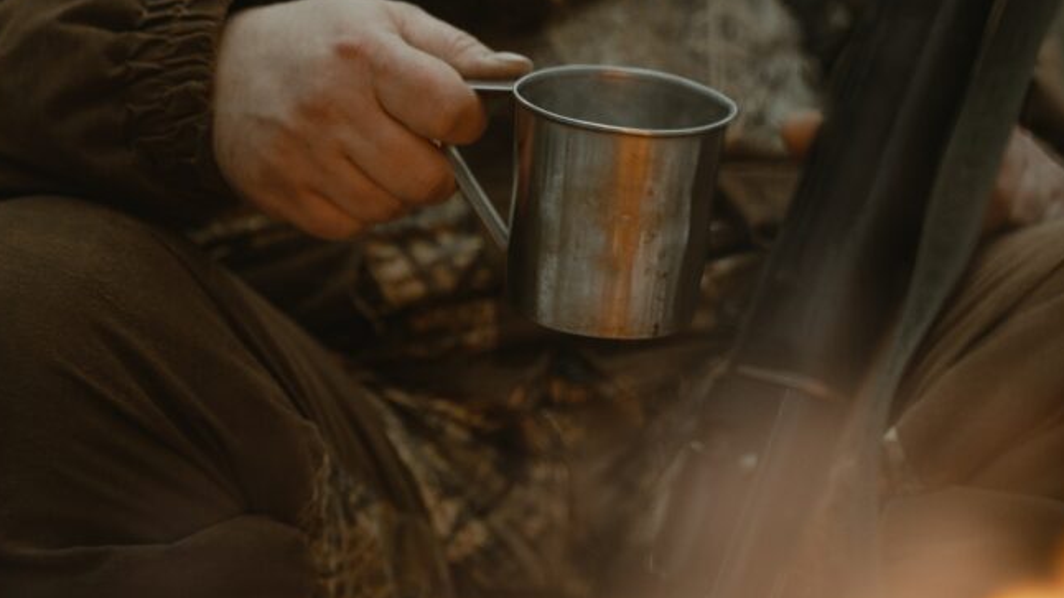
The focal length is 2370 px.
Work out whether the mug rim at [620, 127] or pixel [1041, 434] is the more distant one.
pixel [1041, 434]
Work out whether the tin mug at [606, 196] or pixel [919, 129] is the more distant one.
pixel [919, 129]
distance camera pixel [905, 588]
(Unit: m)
1.011
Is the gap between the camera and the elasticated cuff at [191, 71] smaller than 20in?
no
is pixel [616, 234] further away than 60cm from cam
yes
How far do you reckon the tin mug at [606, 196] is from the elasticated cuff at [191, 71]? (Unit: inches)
7.5
